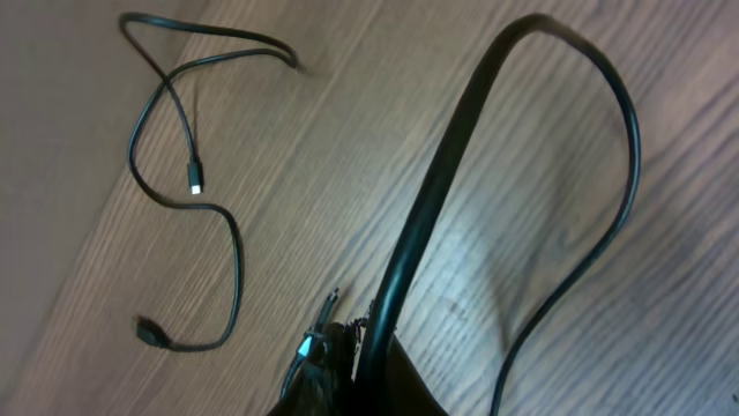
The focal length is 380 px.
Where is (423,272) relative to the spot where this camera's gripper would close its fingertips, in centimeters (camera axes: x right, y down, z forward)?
(4.1, 1.3, 17.5)

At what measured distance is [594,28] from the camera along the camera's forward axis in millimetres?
242

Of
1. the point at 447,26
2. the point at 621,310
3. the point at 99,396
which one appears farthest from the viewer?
the point at 99,396

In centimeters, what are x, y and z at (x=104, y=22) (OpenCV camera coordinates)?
(-21.4, -15.0, 30.3)

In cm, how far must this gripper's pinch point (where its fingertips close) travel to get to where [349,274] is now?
19.6

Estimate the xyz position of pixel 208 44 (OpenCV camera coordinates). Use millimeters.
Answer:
(-151, -155, 357)

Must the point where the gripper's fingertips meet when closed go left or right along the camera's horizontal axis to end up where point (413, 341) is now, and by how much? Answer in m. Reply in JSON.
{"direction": "right", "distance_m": 0.035}

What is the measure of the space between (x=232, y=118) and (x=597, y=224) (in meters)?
0.301

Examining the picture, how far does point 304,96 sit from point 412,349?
218 millimetres

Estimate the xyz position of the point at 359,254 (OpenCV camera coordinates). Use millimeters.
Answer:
(-5, 37, 287)

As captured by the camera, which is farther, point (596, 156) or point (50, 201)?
point (50, 201)

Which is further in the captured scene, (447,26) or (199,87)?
(199,87)

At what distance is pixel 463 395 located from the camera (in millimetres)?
254

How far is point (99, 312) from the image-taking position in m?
0.383

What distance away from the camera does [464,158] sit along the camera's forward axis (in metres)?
0.265

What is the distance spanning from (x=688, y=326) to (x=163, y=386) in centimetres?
41.1

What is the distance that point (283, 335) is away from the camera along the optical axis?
306 mm

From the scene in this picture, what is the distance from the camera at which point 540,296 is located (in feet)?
0.792

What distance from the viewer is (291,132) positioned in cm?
31.7

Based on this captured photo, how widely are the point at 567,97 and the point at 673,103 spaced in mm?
58

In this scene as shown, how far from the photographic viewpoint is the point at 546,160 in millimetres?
246

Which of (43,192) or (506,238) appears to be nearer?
(506,238)

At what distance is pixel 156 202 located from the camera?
1.201 feet

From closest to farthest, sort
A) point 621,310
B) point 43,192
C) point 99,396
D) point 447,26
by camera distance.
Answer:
point 621,310 < point 447,26 < point 43,192 < point 99,396

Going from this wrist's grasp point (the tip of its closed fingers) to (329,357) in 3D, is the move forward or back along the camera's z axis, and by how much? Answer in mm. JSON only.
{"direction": "back", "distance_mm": 23}

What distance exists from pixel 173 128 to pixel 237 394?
25.4cm

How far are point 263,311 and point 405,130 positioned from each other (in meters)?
0.189
